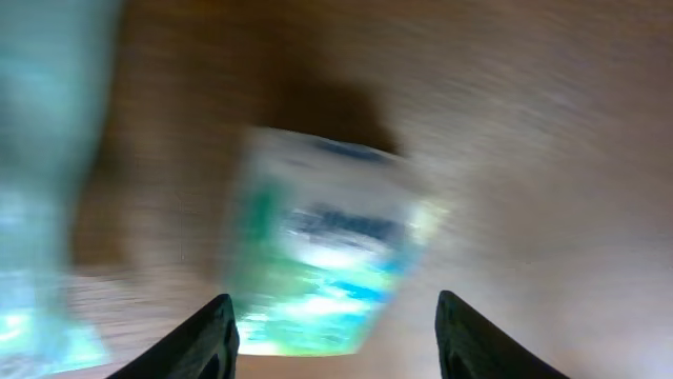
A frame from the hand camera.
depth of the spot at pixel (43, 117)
8.4 centimeters
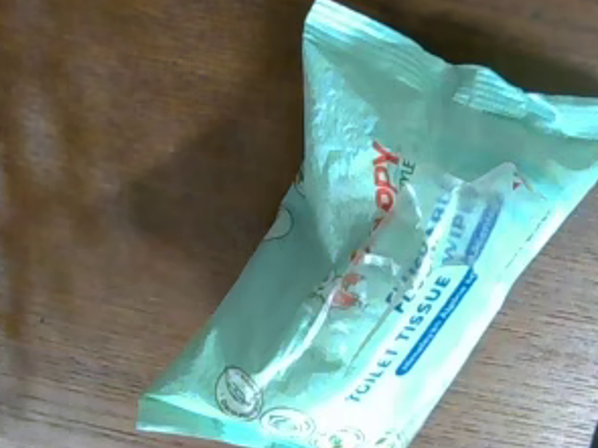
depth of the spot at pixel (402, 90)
14.9 centimeters
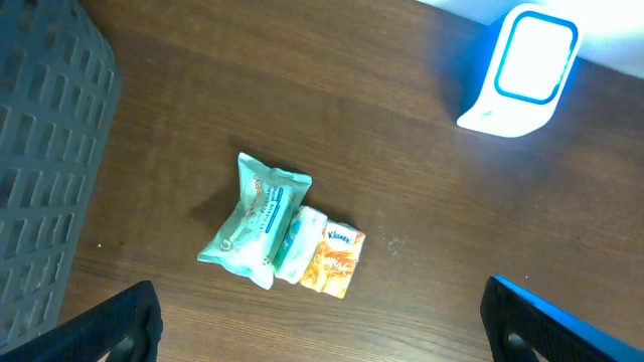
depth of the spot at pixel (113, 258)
34.4 centimeters
